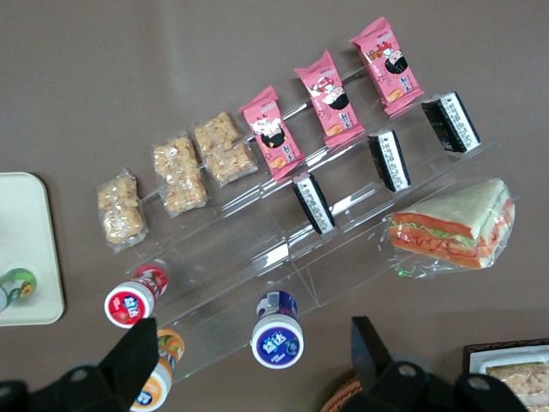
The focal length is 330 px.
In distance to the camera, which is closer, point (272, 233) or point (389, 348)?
point (272, 233)

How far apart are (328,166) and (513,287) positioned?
393 mm

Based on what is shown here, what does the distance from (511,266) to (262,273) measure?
1.427ft

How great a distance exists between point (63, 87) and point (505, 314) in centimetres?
84.3

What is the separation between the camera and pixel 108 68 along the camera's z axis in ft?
1.69

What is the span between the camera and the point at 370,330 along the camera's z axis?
0.397 feet

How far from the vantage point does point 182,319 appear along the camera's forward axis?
1.919 feet

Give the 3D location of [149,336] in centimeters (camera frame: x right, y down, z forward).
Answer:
(-5.1, 5.1, 12.9)

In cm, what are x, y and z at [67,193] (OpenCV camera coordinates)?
(-35.2, -2.2, 54.7)

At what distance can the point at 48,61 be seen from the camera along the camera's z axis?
20.20 inches

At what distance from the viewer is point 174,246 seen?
0.56 meters

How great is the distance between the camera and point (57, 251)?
1.848ft

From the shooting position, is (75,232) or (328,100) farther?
(75,232)

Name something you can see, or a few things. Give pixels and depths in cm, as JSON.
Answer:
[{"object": "blue gum bottle", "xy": [276, 336], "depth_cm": 34.0}, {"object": "tray", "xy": [30, 232], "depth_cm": 55.5}]

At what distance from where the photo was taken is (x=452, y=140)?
0.40 m

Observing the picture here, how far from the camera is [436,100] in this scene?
15.54 inches

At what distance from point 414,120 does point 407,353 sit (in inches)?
16.17

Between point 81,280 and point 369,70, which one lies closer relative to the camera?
point 369,70
